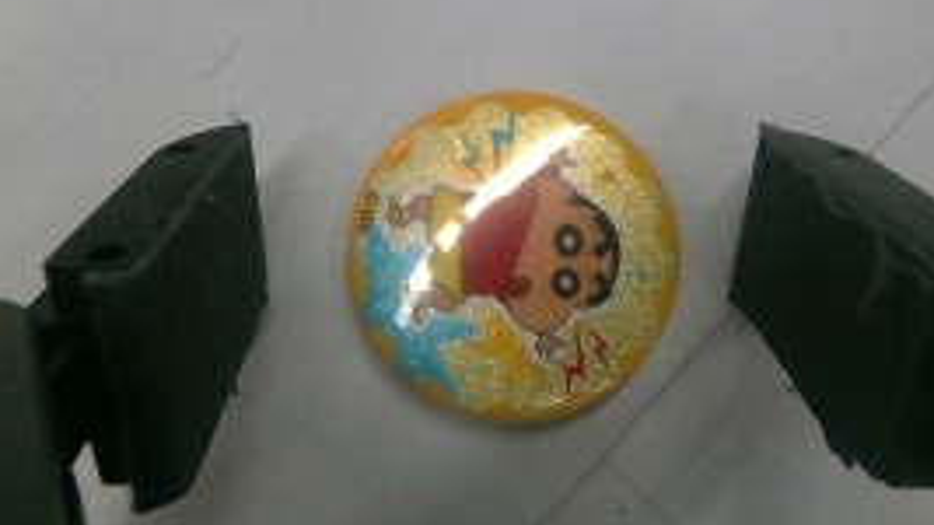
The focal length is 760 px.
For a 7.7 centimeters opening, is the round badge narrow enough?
yes
